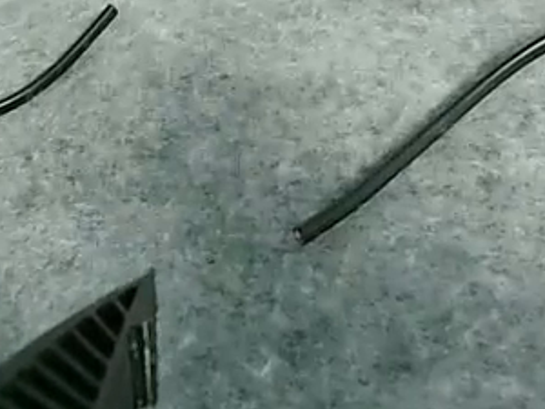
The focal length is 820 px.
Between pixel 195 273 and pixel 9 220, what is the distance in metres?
0.06

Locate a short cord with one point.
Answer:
[460, 102]

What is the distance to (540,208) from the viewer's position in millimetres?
222

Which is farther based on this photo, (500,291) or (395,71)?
(395,71)

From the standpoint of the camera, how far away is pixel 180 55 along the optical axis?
0.815ft

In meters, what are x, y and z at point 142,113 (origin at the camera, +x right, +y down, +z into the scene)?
(-0.038, -0.027, 0.238)

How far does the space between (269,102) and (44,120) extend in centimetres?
6.7

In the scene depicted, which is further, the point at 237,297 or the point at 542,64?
the point at 542,64

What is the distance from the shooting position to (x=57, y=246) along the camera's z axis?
21.7 cm

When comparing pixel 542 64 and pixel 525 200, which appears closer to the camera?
pixel 525 200

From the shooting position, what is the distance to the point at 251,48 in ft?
0.82

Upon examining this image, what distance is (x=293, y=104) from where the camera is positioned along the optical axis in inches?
9.41

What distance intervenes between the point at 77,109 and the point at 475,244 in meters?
0.12

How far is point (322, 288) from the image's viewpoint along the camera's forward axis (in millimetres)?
211

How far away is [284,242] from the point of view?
217mm

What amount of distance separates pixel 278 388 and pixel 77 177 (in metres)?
0.08

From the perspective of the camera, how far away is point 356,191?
0.22 m

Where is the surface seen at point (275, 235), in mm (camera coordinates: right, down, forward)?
(1, 8, 219)
